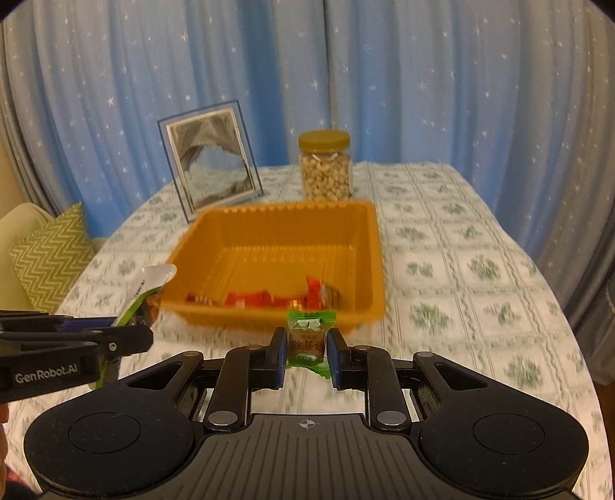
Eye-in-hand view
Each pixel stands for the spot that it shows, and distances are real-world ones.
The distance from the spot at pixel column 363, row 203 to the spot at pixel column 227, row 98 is 56.9 centimeters.
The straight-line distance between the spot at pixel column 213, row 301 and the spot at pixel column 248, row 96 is 61.9 centimeters.
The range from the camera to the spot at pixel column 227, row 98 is 69.0 centimeters.
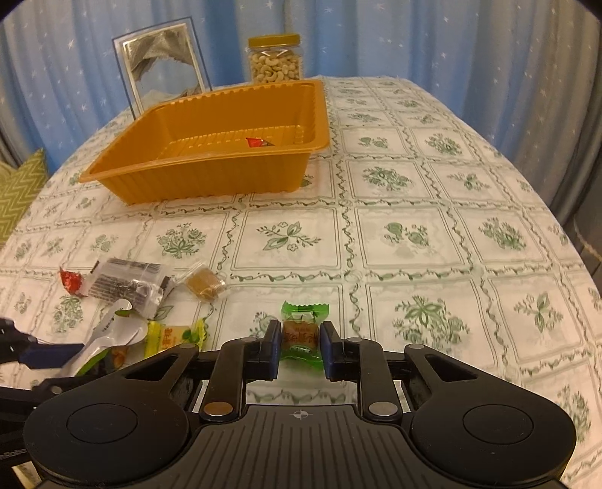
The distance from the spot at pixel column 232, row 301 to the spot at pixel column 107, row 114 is 97.9 centimeters.
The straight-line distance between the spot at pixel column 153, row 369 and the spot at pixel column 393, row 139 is 36.6 centimeters.
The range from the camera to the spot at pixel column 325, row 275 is 20.1 centimeters.
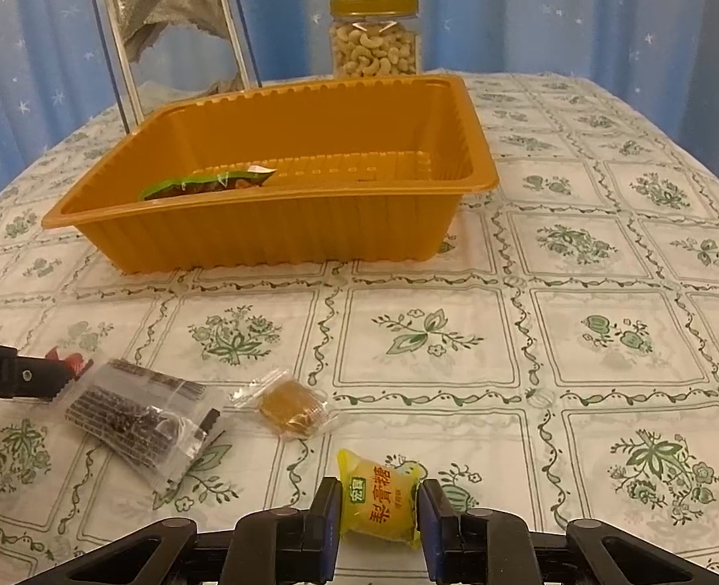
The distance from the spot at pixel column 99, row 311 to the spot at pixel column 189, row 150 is 20.0 centimeters.
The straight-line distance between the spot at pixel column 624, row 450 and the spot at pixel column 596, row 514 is 3.4 centimeters.
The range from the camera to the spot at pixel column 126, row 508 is 17.2 centimeters.
